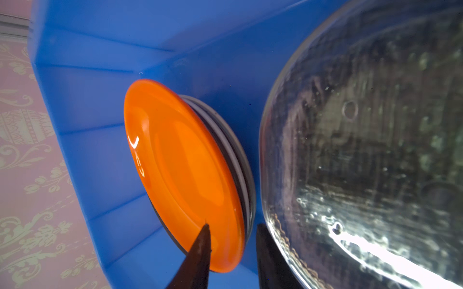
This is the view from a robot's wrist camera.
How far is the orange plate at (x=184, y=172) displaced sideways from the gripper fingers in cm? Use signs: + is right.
-4.7

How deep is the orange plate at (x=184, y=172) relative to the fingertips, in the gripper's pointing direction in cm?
6.7

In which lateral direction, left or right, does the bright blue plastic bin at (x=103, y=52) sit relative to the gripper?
left

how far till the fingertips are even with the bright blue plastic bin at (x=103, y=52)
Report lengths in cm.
9.6

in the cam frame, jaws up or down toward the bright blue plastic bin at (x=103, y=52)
up

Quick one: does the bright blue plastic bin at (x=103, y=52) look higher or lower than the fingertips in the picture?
higher

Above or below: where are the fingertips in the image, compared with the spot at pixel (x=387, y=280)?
above

